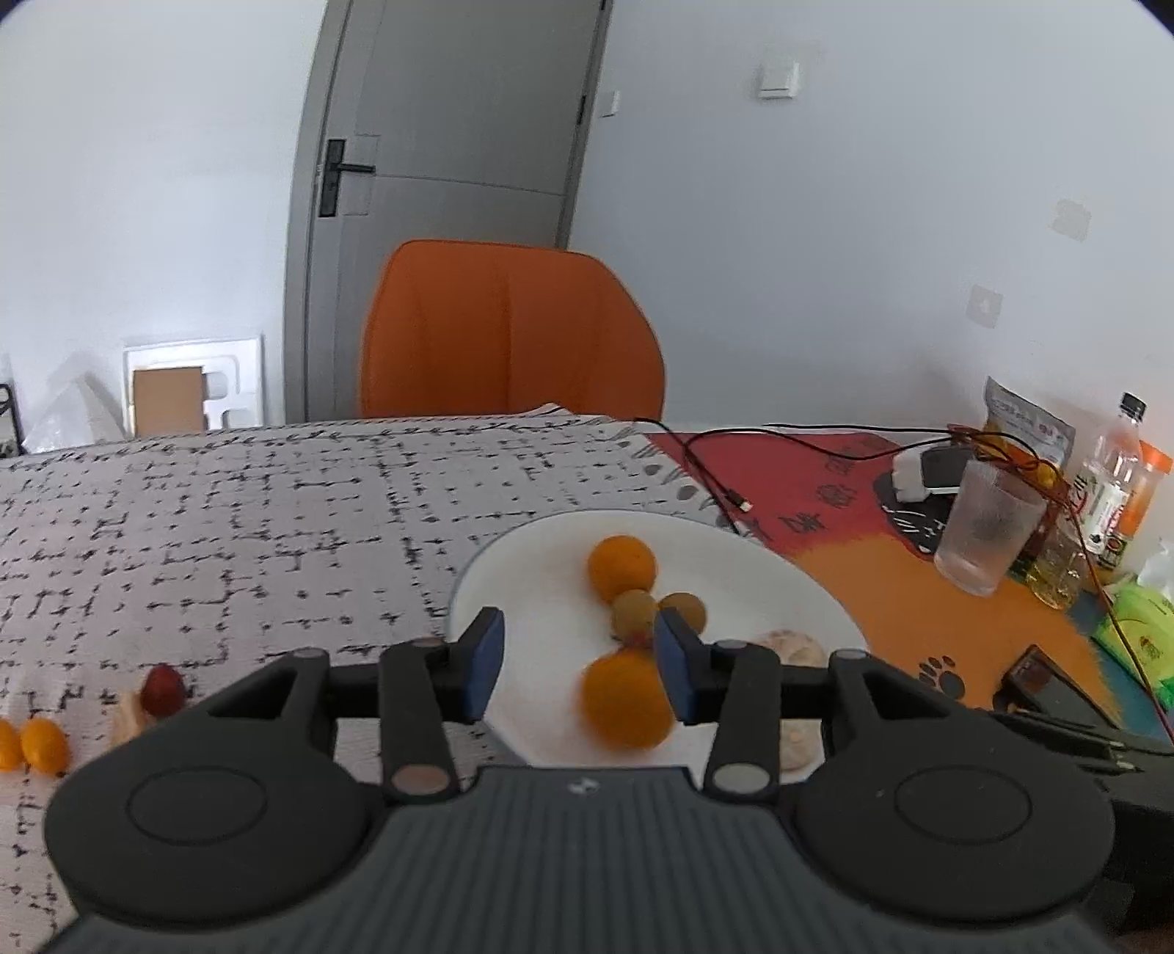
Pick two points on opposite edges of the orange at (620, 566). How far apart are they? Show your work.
Actual size ≈ 3.6 cm
Opposite edges: (589, 577), (653, 555)
Size in pixels = √((653 − 589)² + (577 − 555)²) = 68 px
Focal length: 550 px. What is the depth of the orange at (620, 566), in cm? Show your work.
Distance = focal length × actual size ÷ size in pixels = 550 × 3.6 ÷ 68 = 29.1 cm
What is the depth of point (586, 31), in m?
1.306
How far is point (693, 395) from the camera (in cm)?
122.9
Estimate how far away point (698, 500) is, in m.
0.422
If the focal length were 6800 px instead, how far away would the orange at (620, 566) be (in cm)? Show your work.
Distance = focal length × actual size ÷ size in pixels = 6800 × 3.6 ÷ 68 = 360.0 cm
